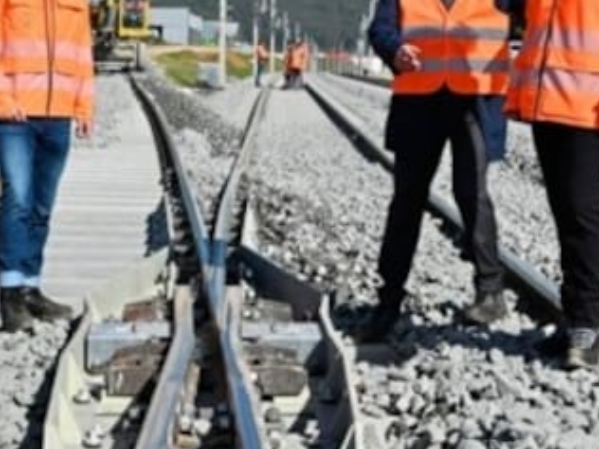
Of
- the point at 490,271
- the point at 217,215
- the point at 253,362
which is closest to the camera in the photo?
the point at 253,362

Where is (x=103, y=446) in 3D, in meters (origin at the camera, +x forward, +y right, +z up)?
(4.77, -0.66, -0.74)

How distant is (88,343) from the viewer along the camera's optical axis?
5492 millimetres

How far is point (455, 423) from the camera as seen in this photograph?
4.72 m

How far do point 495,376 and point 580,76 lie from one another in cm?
122

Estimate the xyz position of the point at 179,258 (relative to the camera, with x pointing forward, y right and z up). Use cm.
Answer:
(805, -68, -19)

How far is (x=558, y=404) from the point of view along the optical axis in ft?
16.4

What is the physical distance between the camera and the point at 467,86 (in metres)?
6.10

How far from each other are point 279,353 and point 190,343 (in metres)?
0.37

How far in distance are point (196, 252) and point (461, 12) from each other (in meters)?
2.59

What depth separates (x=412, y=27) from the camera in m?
6.08

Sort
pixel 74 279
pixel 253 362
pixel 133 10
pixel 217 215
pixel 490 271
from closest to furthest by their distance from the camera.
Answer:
pixel 253 362, pixel 490 271, pixel 74 279, pixel 217 215, pixel 133 10

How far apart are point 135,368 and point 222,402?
0.44 meters

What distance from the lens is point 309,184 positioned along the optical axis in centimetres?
1328

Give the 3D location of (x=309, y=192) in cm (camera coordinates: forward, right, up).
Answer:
(1238, 9, 28)

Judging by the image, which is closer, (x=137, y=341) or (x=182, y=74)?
(x=137, y=341)

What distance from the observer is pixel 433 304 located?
6865 millimetres

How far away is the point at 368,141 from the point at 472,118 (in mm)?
12484

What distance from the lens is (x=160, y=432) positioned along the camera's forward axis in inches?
170

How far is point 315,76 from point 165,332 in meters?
69.9

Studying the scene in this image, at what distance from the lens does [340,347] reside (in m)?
5.25

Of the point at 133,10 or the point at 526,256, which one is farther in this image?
the point at 133,10

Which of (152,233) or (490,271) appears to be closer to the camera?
(490,271)
